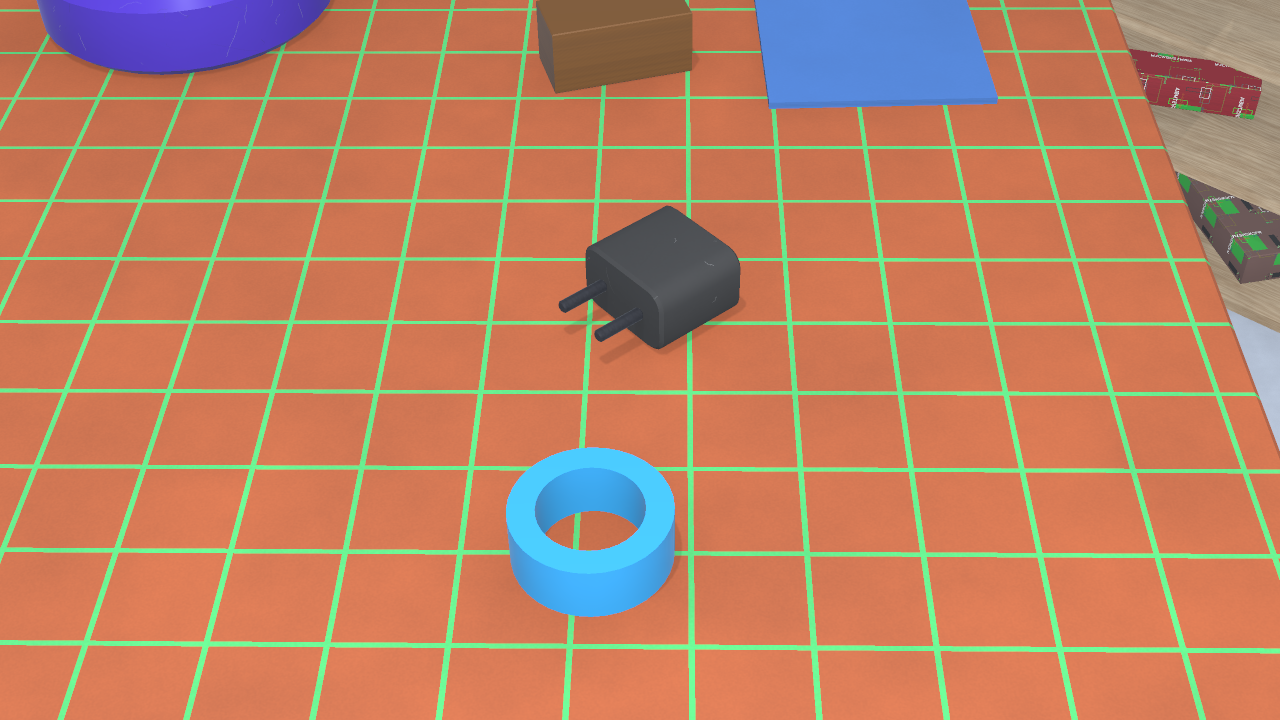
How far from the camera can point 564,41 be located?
0.64 meters

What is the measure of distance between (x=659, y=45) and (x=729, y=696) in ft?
1.00

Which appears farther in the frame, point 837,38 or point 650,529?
point 837,38

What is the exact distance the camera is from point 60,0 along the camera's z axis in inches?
25.88

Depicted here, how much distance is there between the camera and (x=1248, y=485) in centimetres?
49.6

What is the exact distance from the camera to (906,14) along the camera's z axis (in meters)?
0.69

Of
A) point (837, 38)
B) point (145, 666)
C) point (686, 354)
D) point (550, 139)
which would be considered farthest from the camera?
point (837, 38)

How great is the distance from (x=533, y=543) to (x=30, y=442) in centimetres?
17.5

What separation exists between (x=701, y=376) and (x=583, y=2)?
198 millimetres

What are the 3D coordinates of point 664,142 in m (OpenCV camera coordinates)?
(0.009, -0.084, 0.632)

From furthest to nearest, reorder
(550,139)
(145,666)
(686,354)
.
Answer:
(550,139), (686,354), (145,666)

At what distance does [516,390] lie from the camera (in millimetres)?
531

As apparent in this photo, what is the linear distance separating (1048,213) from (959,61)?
99 millimetres

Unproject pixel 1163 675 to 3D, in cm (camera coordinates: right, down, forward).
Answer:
(14.3, 8.6, 44.5)

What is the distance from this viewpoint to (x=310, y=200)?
60.7 centimetres

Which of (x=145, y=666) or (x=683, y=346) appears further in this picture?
(x=683, y=346)

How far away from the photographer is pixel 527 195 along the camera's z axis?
1.995 feet

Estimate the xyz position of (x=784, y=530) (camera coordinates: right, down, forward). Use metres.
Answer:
(0.043, 0.051, 0.485)

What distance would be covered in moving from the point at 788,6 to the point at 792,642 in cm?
33.6

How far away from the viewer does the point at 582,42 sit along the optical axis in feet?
2.12

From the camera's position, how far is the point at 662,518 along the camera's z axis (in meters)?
0.46

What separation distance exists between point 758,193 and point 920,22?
0.14m
